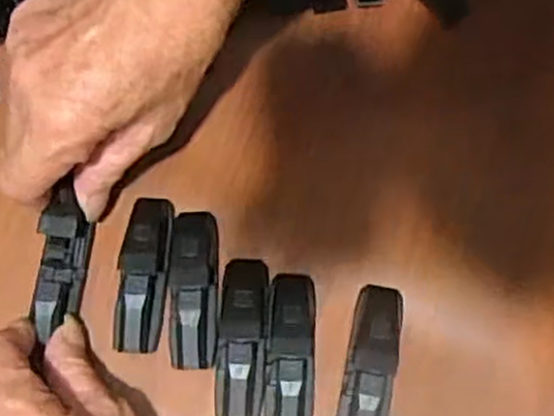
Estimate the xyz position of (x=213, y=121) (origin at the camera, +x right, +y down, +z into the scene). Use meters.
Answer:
(-0.032, -0.044, 0.398)

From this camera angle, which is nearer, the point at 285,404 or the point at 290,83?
the point at 285,404

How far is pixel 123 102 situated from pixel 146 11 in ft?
0.120

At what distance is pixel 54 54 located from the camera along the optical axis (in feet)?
1.008

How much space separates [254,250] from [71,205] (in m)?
0.088

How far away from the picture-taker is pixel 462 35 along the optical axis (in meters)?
0.433

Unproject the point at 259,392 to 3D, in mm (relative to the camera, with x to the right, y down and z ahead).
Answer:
(-8, 81, 344)

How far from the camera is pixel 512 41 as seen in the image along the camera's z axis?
0.429m

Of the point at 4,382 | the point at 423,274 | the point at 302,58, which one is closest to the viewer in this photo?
the point at 4,382

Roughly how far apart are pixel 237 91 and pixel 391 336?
149 mm

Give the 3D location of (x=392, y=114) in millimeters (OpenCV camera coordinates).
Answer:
(60, -49, 417)

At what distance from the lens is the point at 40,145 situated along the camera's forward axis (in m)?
0.309

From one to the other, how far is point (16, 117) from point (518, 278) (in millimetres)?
237

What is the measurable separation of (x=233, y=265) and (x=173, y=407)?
7.1 cm

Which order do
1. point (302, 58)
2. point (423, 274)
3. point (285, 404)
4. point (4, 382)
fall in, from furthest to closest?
point (302, 58) → point (423, 274) → point (285, 404) → point (4, 382)

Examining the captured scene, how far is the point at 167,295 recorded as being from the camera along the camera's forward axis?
0.356 metres

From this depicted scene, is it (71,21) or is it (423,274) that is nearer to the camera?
(71,21)

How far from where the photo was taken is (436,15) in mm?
434

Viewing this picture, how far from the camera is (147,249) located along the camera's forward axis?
35.3cm

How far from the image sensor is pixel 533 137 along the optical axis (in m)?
0.409

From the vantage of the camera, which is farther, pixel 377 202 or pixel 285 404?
pixel 377 202

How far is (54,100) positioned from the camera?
0.986 feet

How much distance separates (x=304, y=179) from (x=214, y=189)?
46 millimetres
